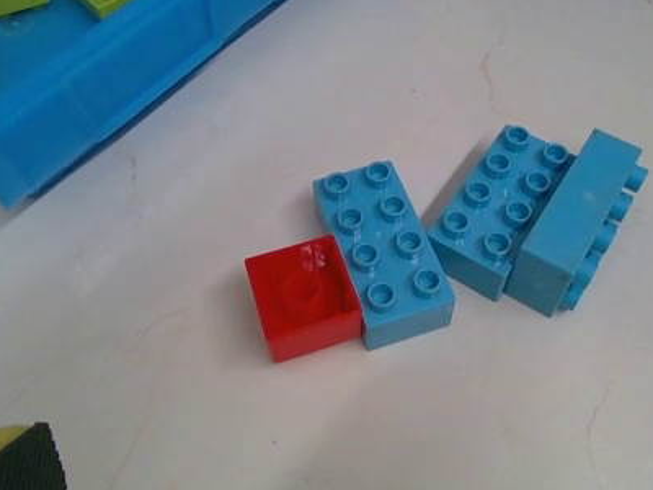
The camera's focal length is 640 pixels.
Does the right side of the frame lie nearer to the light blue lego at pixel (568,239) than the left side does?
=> yes
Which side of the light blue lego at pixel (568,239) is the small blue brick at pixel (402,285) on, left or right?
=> left
